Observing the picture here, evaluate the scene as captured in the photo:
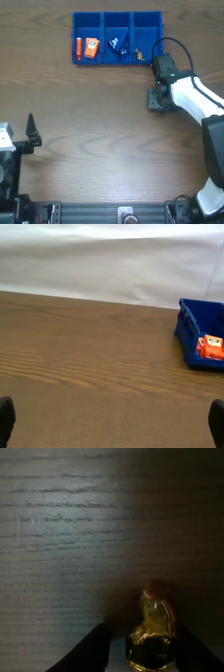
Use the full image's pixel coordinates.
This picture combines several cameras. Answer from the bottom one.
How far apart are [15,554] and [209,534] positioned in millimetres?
85

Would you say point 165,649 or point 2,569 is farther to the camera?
point 2,569

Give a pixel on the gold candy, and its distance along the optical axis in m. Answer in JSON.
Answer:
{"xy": [155, 625], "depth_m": 0.082}

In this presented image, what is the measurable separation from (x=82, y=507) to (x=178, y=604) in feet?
0.198

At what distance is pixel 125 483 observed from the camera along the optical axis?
0.268 feet

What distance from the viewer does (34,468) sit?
3.37 inches

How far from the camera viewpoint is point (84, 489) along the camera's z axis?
85mm

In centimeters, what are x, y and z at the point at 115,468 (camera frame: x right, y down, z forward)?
(0.2, -3.6, 8.1)

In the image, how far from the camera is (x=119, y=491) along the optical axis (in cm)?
8.3

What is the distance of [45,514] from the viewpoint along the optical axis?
90 millimetres

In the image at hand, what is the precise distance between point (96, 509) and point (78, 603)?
4.4 centimetres

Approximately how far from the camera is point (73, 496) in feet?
0.283

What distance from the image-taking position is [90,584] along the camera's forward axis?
0.313 feet

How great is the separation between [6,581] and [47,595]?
0.062ft

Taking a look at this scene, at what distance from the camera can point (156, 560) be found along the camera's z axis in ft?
0.289

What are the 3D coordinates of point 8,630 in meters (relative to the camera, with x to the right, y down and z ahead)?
(-0.049, 0.034, 0.108)
